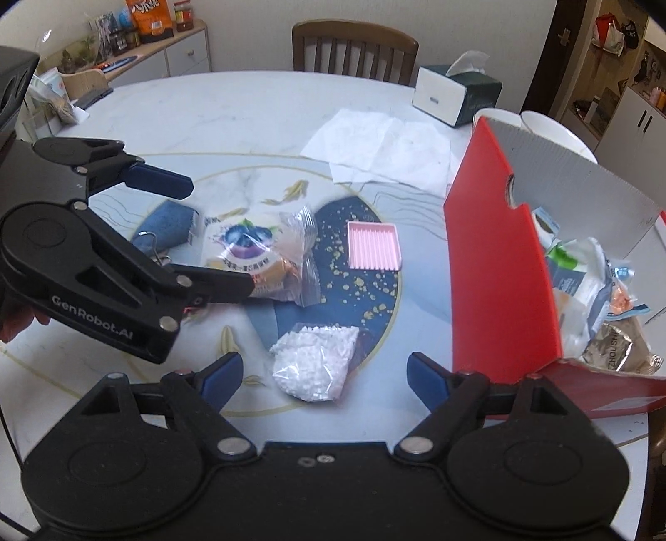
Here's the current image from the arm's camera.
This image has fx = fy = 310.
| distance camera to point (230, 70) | 1001 mm. |
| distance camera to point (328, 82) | 457 mm. |
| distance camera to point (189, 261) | 239 mm. |
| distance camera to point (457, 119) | 380 mm. |
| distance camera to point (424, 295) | 233 mm. |
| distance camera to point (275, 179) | 299 mm. |
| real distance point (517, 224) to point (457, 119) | 329 mm. |
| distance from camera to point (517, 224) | 143 mm. |
